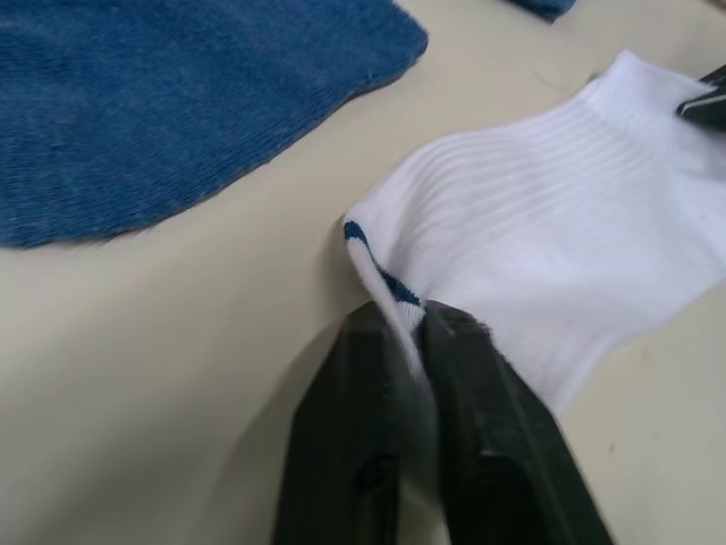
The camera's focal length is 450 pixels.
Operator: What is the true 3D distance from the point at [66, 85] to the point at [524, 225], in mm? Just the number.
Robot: 118
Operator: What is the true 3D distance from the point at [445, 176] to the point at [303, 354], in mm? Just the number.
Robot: 61
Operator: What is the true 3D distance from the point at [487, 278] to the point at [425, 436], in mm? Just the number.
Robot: 44
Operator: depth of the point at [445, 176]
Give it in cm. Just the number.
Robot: 12.1
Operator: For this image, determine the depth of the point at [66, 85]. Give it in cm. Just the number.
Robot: 10.0
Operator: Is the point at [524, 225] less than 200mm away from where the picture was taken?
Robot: Yes
